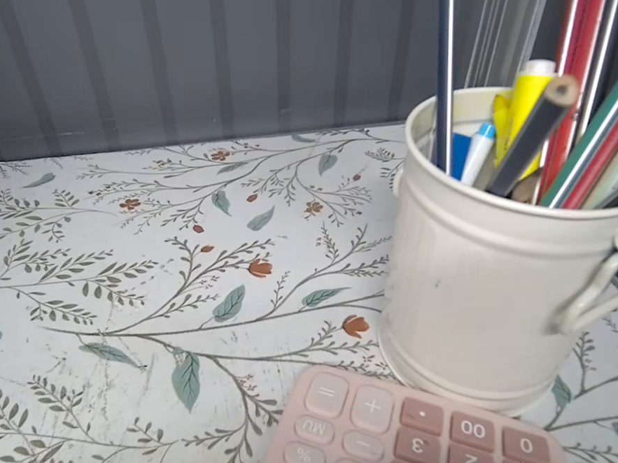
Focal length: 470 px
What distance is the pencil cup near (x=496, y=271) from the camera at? 17.7 cm
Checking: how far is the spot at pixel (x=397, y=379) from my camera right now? 24.4 cm
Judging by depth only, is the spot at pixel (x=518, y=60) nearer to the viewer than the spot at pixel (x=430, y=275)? No
